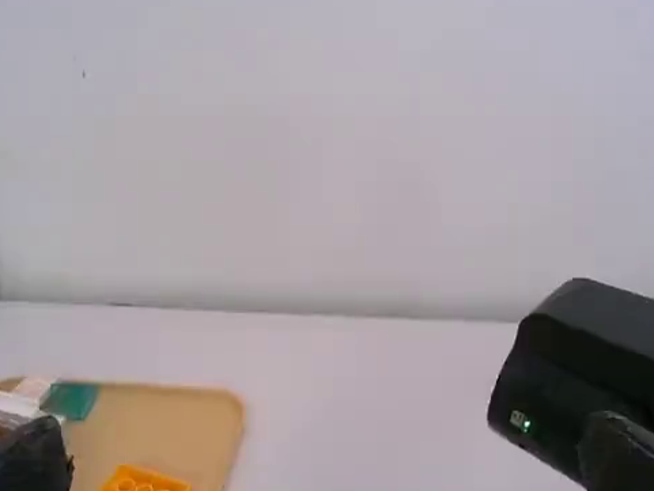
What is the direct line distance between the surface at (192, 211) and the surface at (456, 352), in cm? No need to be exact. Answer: ~34 centimetres
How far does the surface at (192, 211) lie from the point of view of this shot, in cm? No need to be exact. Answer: The surface at (192, 211) sits about 63 centimetres away.
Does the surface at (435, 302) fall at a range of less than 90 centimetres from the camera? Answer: yes
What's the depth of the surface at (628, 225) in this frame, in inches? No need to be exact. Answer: Its depth is about 23 inches.
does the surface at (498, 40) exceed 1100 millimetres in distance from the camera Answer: no
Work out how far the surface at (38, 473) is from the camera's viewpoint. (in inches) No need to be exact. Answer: Estimated at 3 inches.
